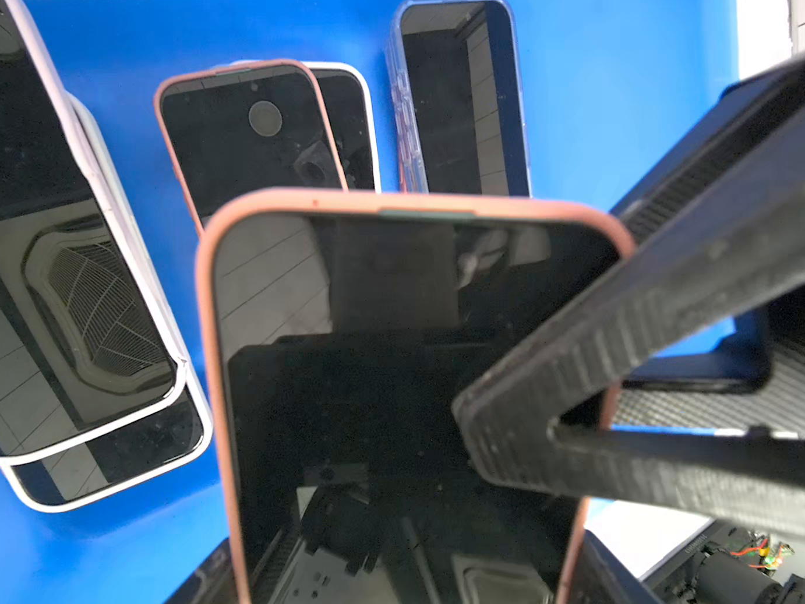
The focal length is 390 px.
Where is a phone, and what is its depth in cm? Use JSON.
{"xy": [240, 116], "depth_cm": 17.3}
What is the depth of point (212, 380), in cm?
7.4
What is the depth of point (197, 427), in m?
0.183
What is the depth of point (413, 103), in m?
0.206
